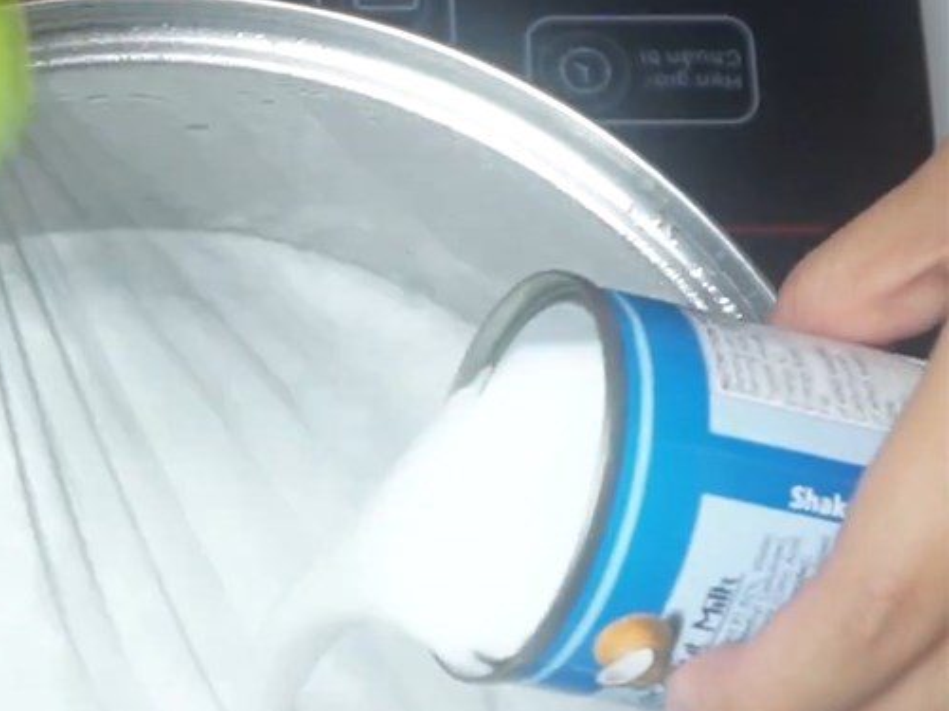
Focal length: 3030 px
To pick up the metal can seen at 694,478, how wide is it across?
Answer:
0.069 metres.
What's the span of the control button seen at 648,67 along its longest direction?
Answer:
0.050 metres.
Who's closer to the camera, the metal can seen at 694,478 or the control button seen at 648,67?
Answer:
The metal can.
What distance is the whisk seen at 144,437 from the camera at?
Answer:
0.658 metres.
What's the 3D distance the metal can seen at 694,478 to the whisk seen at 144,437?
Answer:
0.185 metres.
